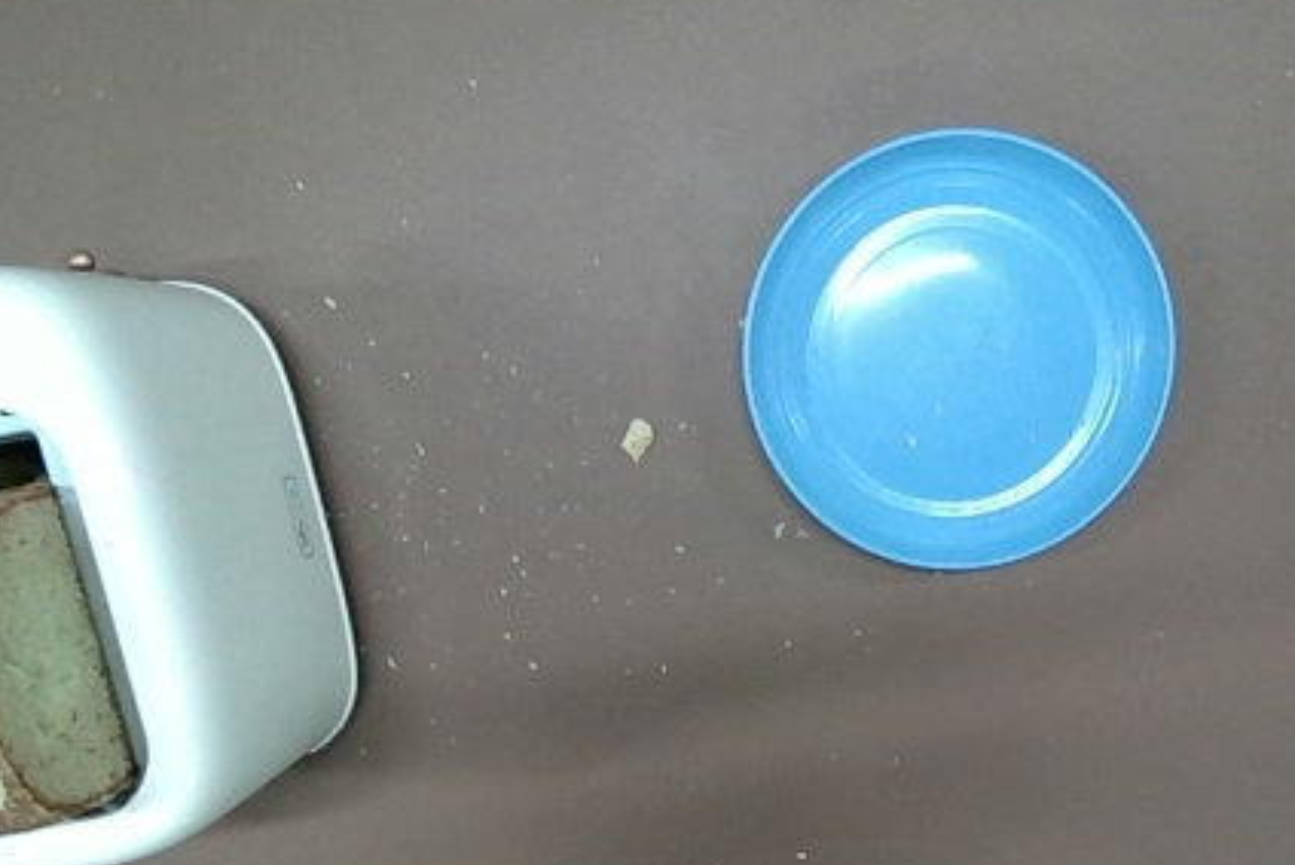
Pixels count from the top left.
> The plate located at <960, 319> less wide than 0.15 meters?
no
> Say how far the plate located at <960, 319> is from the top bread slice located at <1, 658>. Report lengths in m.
The actual distance between the plate located at <960, 319> and the top bread slice located at <1, 658> is close to 0.404 meters.
